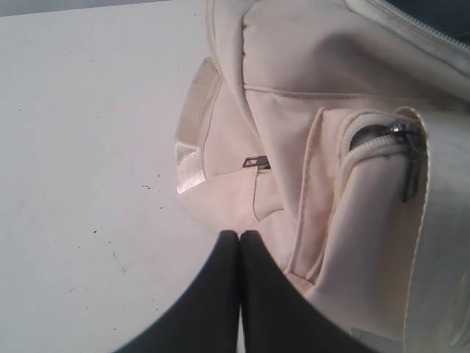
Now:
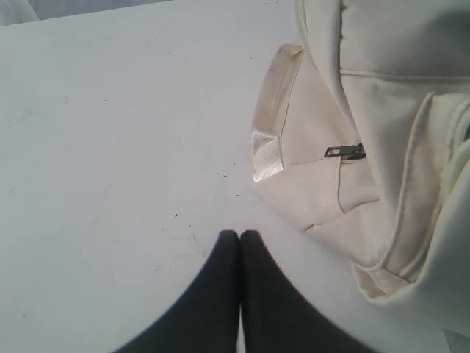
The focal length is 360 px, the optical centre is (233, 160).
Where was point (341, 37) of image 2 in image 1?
[244, 54]
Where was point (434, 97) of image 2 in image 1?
[324, 112]
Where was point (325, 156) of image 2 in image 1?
[243, 166]
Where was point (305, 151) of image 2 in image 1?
[226, 162]
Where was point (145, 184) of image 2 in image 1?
[62, 199]
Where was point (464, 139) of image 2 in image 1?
[349, 150]
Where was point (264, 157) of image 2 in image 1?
[188, 168]
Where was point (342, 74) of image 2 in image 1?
[246, 89]
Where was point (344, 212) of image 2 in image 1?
[259, 220]
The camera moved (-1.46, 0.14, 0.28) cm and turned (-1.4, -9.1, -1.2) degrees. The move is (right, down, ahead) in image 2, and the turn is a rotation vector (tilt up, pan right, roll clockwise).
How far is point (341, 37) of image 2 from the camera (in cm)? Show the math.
Same point in image 1: (244, 54)
Lens distortion: small
With the camera's turn undone = (244, 54) rotated by (1.4, 9.1, 1.2) degrees = (305, 43)
Shift in x = 305 − 341 = -36 px
Pixels from centre = 305 − 233 = 72 px
Depth = (focal length × move right − pixels from centre × move ahead) / shift = (360 × (-1.46) − 72 × 0.28) / (-36) = (-525.6 − 20.16) / (-36) = -545.76 / (-36) = 15.2 cm
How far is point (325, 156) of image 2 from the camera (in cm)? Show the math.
Same point in image 1: (243, 166)
Lens distortion: small
With the camera's turn undone = (243, 166) rotated by (1.4, 9.1, 1.2) degrees = (301, 158)
Shift in x = 301 − 325 = -24 px
Pixels from centre = 301 − 233 = 68 px
Depth = (focal length × move right − pixels from centre × move ahead) / shift = (360 × (-1.46) − 68 × 0.28) / (-24) = (-525.6 − 19.04) / (-24) = -544.64 / (-24) = 22.7 cm
